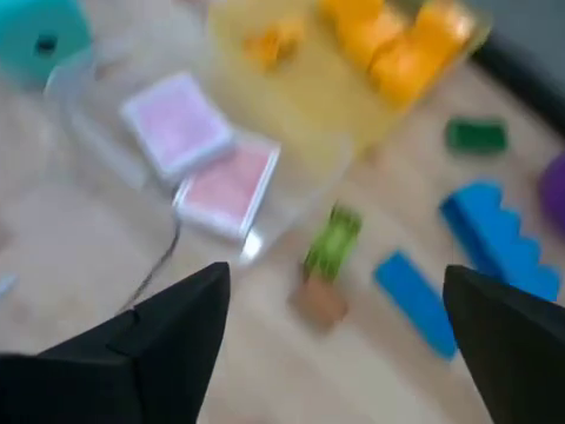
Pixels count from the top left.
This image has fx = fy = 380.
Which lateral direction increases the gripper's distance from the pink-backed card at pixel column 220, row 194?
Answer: right
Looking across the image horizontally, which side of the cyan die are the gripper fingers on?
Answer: right
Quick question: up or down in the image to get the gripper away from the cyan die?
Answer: down
